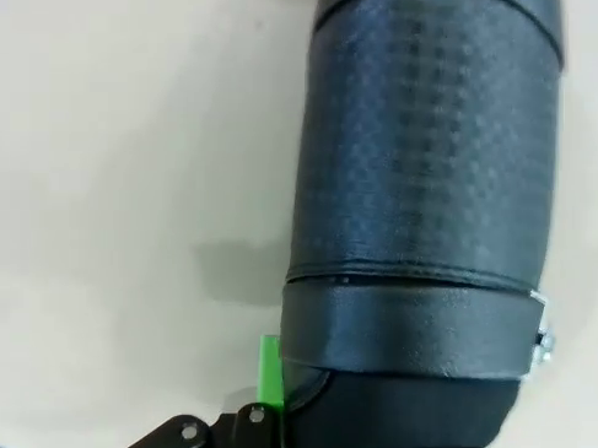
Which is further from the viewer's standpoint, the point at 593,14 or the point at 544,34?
the point at 593,14

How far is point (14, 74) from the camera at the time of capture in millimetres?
144

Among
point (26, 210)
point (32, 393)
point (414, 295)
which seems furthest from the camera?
point (32, 393)

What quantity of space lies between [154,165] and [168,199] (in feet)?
0.050

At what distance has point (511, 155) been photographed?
3.69 inches

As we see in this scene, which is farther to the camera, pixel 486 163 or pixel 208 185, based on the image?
pixel 208 185

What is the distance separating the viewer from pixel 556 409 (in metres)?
0.239

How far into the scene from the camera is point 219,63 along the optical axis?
0.482ft

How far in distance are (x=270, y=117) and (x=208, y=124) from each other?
0.023m

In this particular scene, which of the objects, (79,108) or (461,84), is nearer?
(461,84)

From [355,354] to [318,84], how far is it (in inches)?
2.49

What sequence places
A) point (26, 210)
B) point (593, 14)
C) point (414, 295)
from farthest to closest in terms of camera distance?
point (26, 210) > point (593, 14) > point (414, 295)

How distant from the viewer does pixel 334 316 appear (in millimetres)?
93

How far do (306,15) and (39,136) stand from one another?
0.113m

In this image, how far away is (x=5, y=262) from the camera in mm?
184

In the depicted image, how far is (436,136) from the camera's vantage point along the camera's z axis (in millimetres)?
93

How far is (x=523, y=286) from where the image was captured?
0.091 m

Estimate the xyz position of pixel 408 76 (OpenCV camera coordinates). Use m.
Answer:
(0.025, -0.033, 0.095)

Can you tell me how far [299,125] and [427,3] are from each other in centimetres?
7.4

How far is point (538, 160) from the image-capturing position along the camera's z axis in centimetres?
9.6

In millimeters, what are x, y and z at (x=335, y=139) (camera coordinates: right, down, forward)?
(8, -19, 99)

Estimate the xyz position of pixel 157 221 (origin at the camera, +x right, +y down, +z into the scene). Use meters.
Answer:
(-0.057, -0.001, 0.175)

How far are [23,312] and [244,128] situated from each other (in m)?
0.152
